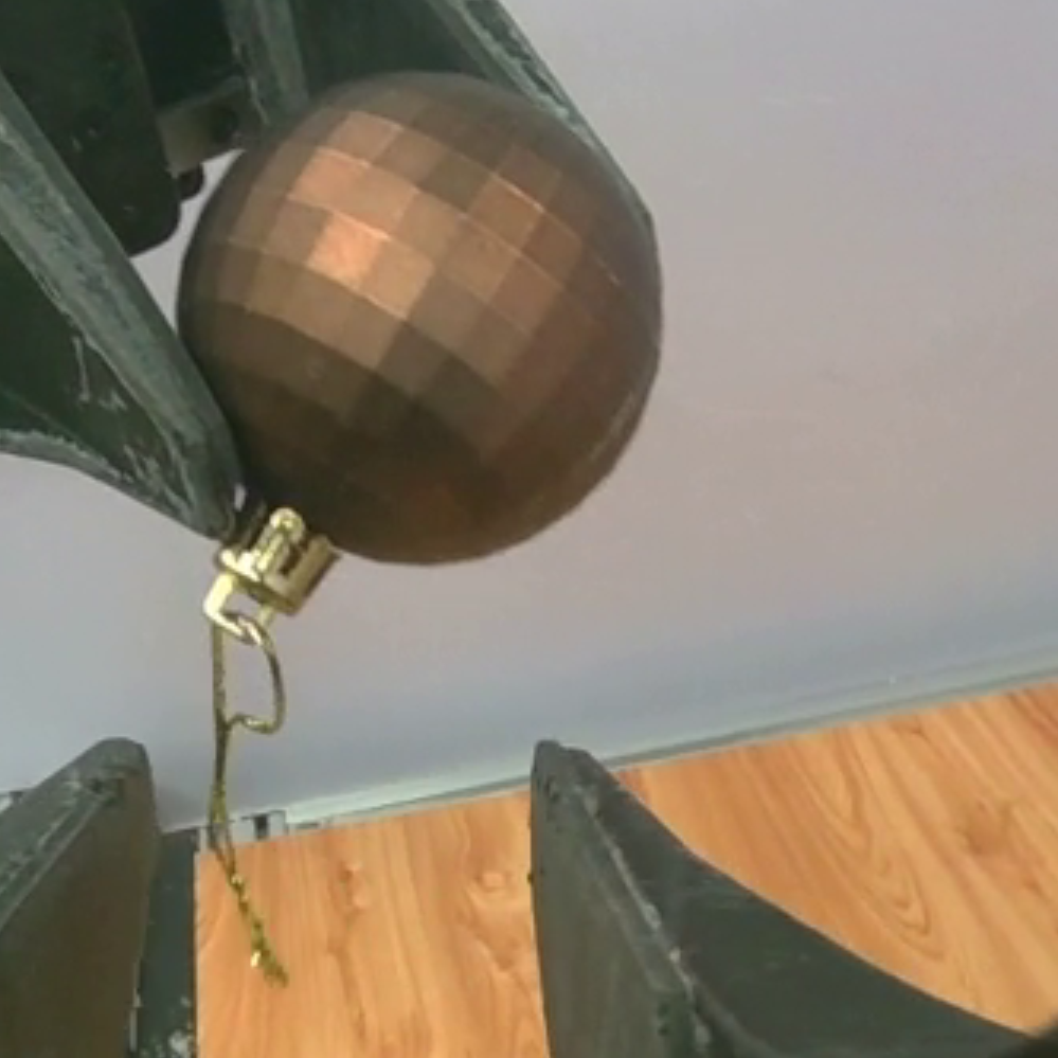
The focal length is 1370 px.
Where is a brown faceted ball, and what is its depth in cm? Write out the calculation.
Pixel: (417, 278)
Edges: (328, 96), (533, 534)
Size in the image = sqrt((533 - 328)^2 + (534 - 96)^2) = 484 px
Actual size ≈ 4.4 cm
Distance from the camera = focal length * actual size / size in the image = 1370 * 4.4 / 484 = 12.5 cm
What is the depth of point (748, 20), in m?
0.654
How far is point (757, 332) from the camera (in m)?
0.748
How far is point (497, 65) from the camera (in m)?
0.146
